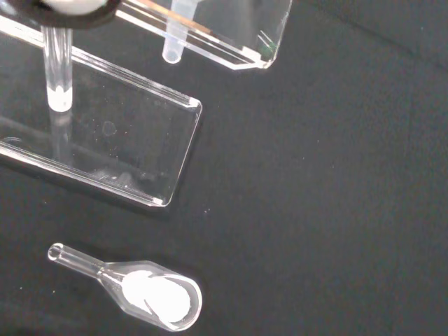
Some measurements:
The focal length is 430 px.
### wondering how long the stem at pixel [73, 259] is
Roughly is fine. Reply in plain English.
35 millimeters end to end.

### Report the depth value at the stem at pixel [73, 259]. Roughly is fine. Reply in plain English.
Its depth is about 287 millimeters.

